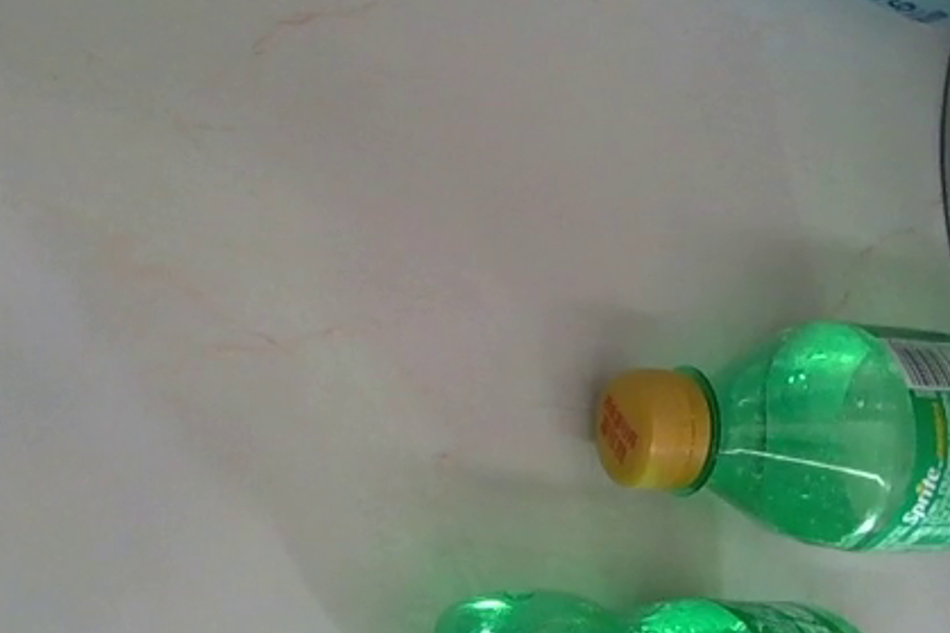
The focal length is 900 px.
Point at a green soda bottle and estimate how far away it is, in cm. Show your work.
Pixel: (855, 436)
Endpoints: (869, 548), (889, 331)
Span in pixels = √((889 - 869)² + (548 - 331)²) = 218 px
Actual span ≈ 5.5 cm
Distance = focal length · actual span / span in pixels = 900 · 5.5 / 218 = 22.7 cm
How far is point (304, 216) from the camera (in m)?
0.20
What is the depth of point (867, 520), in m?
0.21
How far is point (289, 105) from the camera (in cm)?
20.2
